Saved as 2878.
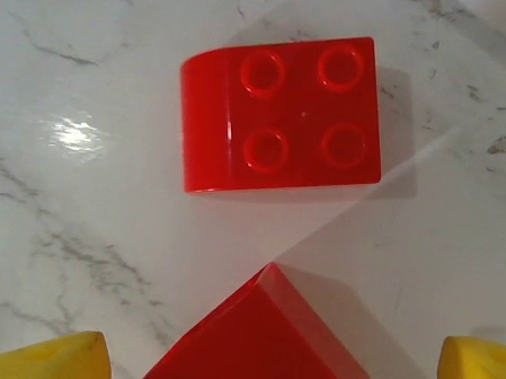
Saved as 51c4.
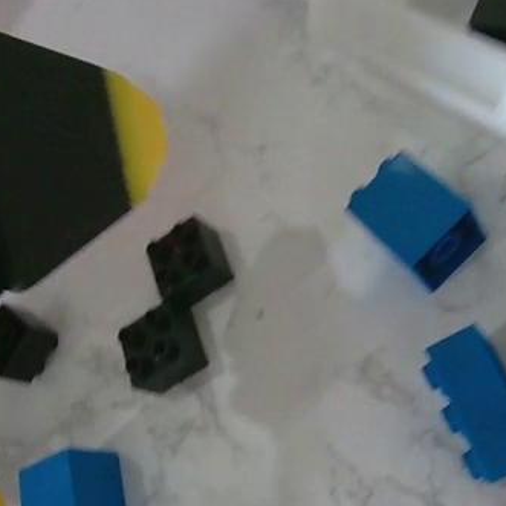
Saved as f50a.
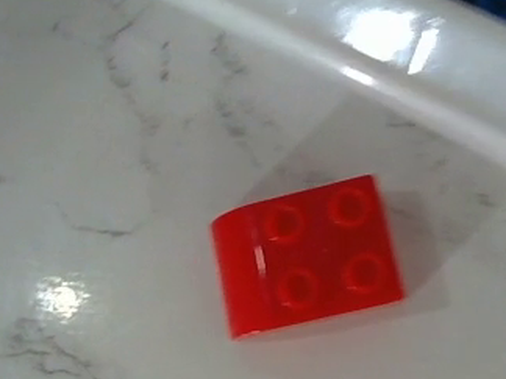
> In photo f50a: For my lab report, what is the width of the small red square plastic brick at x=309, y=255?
31 mm.
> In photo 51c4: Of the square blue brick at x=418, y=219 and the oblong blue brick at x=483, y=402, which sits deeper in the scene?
The square blue brick.
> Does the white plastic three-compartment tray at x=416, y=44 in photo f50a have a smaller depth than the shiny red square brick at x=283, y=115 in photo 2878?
No.
